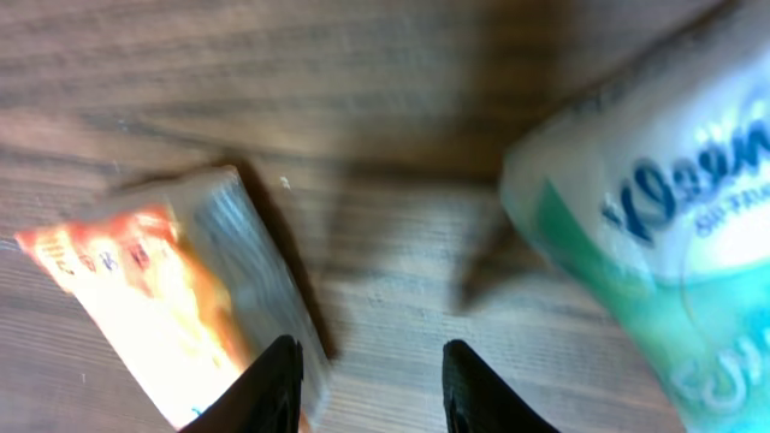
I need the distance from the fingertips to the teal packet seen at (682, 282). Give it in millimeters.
Roughly 64 mm.
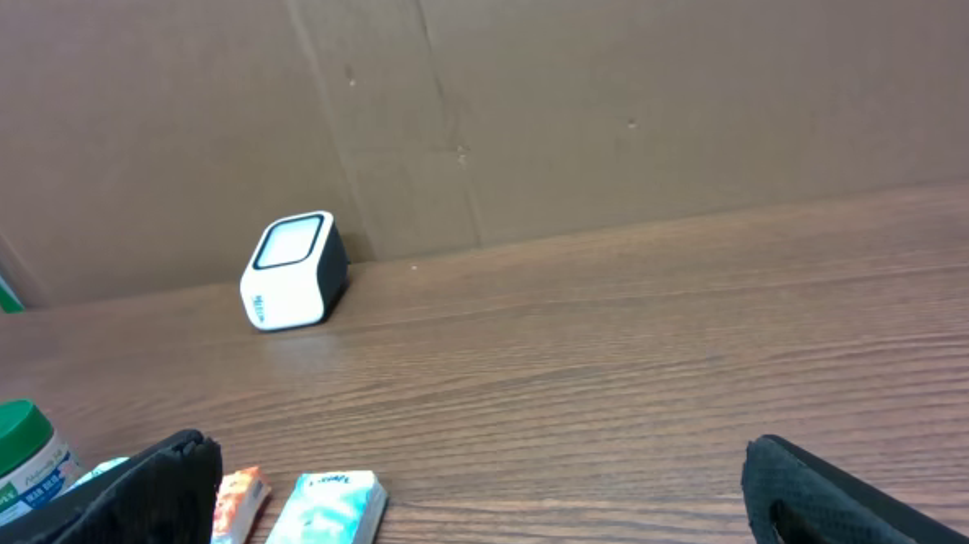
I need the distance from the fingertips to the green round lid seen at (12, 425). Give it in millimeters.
Roughly 357 mm.
